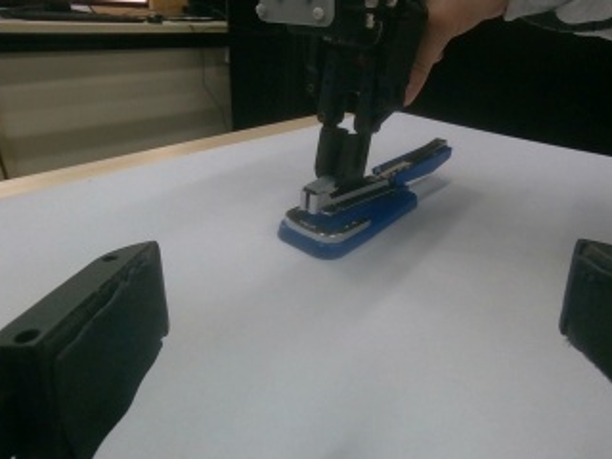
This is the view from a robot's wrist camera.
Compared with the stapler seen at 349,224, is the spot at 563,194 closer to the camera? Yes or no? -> no
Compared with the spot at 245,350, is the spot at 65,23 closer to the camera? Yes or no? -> no
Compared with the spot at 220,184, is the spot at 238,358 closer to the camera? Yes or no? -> yes
